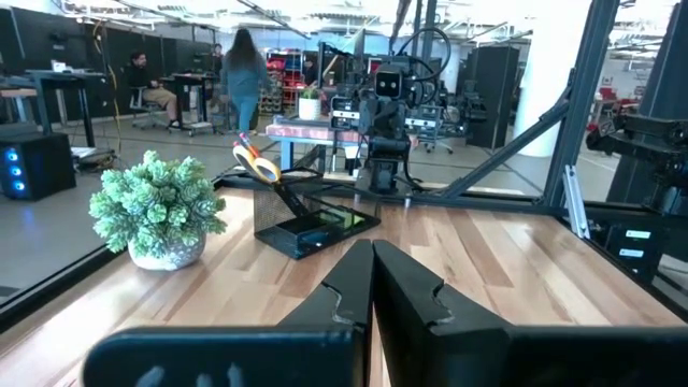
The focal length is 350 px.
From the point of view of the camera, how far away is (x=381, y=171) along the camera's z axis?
0.760 metres

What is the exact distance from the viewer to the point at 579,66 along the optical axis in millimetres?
642

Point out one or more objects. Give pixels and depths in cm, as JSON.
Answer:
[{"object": "organizer", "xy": [312, 228], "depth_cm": 55.1}]

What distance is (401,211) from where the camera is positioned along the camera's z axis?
0.722 meters

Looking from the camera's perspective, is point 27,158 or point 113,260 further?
point 27,158

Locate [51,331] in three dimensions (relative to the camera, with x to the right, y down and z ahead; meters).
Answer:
(-0.288, 0.132, 0.336)

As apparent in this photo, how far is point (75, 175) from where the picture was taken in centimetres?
333.4

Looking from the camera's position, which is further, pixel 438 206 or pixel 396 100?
pixel 438 206

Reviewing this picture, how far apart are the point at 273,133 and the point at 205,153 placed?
226.9 cm

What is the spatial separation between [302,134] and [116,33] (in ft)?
11.361

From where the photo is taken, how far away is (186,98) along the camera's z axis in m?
4.597

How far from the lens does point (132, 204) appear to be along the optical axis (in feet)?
1.240

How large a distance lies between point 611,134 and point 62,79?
4.335 metres

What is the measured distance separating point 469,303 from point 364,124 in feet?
2.218

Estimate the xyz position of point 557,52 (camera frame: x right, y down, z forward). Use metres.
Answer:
(2.308, -1.581, 3.768)

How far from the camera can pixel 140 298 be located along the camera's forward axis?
394mm

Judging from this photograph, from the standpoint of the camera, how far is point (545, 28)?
3737mm

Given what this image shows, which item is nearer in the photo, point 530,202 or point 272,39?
point 530,202
